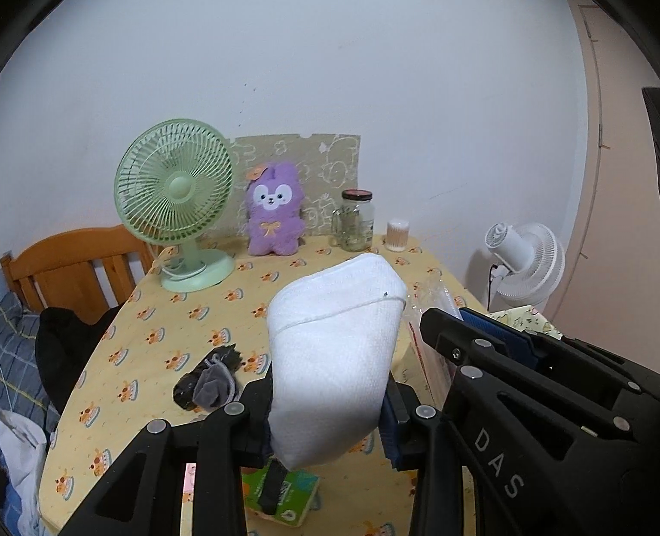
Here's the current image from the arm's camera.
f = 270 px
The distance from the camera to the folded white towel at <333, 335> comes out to 9.2 cm.
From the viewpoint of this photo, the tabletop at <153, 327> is 36.8 cm away.
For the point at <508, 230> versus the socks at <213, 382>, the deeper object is the point at <508, 230>.
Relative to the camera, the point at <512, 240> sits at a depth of 62.4 cm.
